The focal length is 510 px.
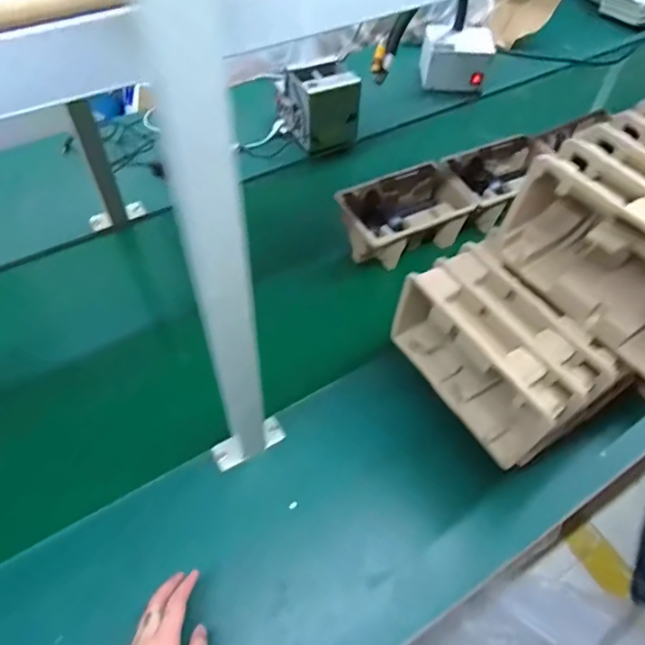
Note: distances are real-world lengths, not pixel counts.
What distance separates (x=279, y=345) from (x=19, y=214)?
598mm

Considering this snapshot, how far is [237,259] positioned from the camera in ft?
1.331

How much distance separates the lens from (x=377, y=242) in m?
0.857

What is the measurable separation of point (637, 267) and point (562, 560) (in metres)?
1.073

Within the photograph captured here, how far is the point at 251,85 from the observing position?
4.630ft

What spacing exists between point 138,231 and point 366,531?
722 millimetres

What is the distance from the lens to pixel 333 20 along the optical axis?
1.106ft

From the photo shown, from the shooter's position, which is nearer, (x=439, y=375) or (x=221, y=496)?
(x=439, y=375)

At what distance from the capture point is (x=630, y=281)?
1.800ft

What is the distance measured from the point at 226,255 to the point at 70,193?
2.746 ft

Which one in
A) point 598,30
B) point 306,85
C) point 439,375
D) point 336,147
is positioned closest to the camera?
point 439,375

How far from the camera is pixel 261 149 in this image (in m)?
1.153

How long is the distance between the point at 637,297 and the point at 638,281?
2.0 cm

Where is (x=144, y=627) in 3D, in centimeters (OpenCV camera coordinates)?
(-18.6, 31.8, 52.8)

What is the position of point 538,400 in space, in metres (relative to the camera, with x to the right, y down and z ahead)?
(0.220, 0.079, 0.515)

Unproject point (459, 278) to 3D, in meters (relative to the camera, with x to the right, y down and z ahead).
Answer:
(0.160, -0.051, 0.590)

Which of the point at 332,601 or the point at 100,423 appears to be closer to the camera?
the point at 332,601

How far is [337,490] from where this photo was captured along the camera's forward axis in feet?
2.399

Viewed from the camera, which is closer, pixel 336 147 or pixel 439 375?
pixel 439 375

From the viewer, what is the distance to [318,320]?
3.251 ft

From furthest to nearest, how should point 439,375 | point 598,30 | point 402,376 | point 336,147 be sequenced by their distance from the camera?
point 598,30 > point 336,147 > point 402,376 > point 439,375

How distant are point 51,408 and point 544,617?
1.253 meters

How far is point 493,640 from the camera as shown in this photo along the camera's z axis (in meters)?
1.233
